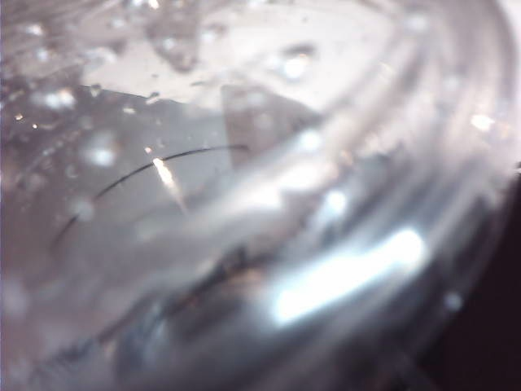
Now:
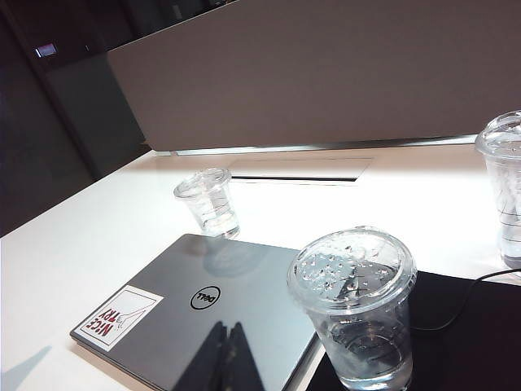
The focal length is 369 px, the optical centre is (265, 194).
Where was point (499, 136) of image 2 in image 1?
out of view
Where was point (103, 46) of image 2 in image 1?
out of view
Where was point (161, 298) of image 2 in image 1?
out of view
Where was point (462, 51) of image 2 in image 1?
out of view
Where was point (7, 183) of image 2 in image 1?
out of view
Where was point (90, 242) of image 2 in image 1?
out of view
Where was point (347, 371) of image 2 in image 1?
out of view
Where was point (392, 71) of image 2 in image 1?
out of view
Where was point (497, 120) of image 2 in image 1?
out of view
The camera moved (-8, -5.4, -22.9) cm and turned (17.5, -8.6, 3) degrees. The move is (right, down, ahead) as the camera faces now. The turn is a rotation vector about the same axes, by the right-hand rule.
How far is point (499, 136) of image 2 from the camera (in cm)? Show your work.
Same point in image 1: out of view, so can't triangulate
Estimated depth ≈ 33.6 cm
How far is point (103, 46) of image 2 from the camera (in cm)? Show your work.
Same point in image 1: out of view, so can't triangulate
Estimated depth ≈ 331.3 cm
